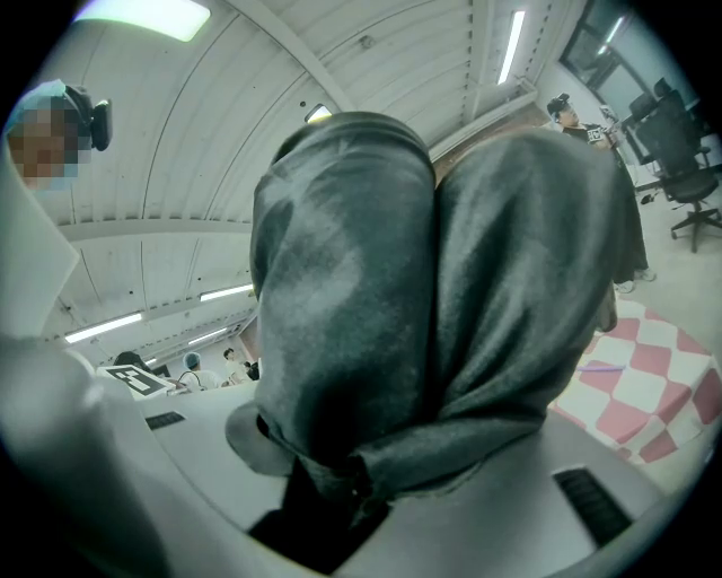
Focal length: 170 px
Q1. Report the depth value at point x=387, y=370. A rough figure will do.
A1. 8 cm.

Q2. Compute the norm of the vector from point x=210, y=323 to point x=415, y=187. A rough figure will do.
A2. 656 cm.

Q3. How much distance separates the camera from point x=210, y=323? A rough figure will do.
A3. 437 cm.

Q4. What is the depth value of point x=370, y=301? A rough figure will do.
A4. 8 cm.

